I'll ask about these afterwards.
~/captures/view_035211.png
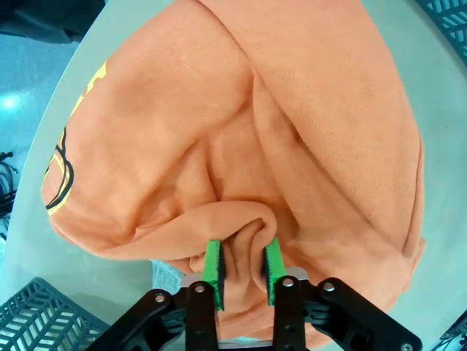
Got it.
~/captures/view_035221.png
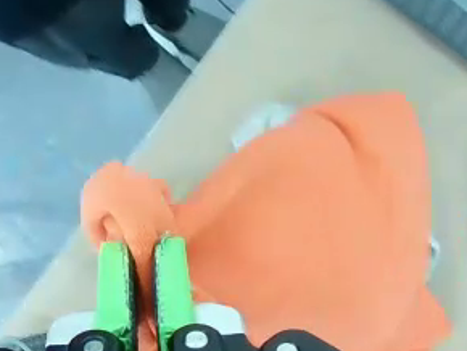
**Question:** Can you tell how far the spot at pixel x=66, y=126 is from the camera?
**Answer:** 153.9 cm

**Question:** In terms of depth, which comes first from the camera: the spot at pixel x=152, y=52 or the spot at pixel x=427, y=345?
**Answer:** the spot at pixel x=427, y=345

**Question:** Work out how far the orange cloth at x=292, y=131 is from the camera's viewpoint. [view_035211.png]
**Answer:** 11.4 cm

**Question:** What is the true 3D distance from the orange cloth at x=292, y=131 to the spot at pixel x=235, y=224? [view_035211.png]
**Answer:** 5.6 cm

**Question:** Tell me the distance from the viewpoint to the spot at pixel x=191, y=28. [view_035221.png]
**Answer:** 146.5 cm

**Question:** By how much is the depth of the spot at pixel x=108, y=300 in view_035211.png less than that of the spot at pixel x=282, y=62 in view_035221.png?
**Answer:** 33.9 cm

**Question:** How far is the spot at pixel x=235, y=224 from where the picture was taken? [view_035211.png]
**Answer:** 13.6 cm

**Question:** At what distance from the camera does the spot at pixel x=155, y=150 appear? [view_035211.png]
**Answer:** 13.0 cm

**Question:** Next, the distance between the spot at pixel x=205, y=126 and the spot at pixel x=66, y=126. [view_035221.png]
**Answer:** 104.4 cm

